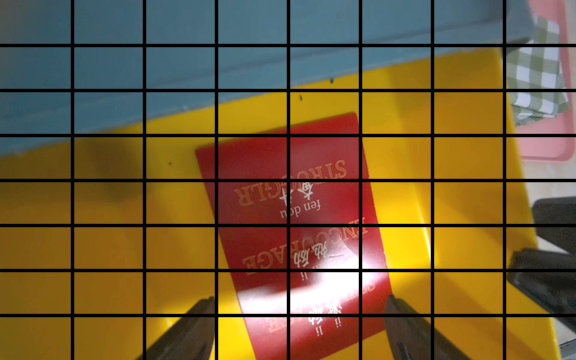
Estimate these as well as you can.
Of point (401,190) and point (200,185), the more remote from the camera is point (401,190).
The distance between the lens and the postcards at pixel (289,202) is 12.4 centimetres.
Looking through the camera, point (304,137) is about 12.3 centimetres away.
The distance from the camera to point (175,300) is 11.7 centimetres.
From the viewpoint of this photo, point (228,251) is 11.9 centimetres away.
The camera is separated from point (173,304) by 11.7 centimetres.
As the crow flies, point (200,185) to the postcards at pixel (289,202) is 5.3 centimetres.
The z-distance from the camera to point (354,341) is 13.6 centimetres.
